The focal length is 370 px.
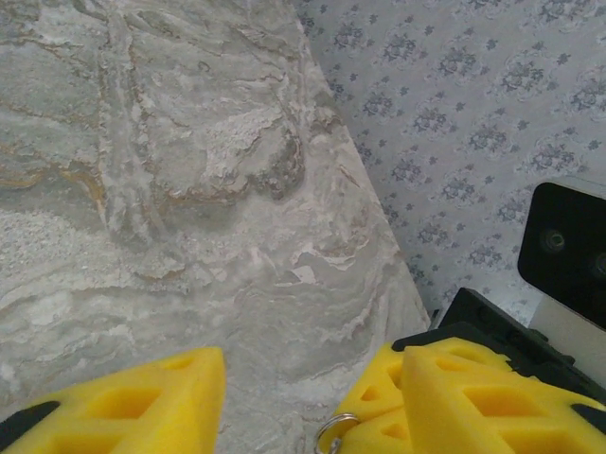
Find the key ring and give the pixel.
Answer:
[333,430]

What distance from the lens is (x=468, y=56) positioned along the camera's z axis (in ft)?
1.550

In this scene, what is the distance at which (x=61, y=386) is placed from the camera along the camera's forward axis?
0.216 m

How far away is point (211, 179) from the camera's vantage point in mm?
344

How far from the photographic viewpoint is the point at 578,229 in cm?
9.9

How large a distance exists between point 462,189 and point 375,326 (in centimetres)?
23.4

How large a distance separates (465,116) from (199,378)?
0.519 metres

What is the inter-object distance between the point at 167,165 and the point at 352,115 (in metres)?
0.355

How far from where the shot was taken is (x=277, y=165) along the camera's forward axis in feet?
1.384

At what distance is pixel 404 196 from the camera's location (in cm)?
58.2

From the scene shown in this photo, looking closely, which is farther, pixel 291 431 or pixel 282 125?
pixel 282 125

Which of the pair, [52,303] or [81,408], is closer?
[81,408]

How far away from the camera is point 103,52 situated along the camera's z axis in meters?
0.293

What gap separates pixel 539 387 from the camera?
0.068 meters

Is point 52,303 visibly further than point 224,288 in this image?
No

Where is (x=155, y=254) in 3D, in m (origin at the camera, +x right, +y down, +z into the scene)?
(-0.111, 0.021, 0.283)

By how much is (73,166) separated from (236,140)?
0.165m

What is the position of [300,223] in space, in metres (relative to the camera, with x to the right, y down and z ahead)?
(0.000, -0.004, 0.424)
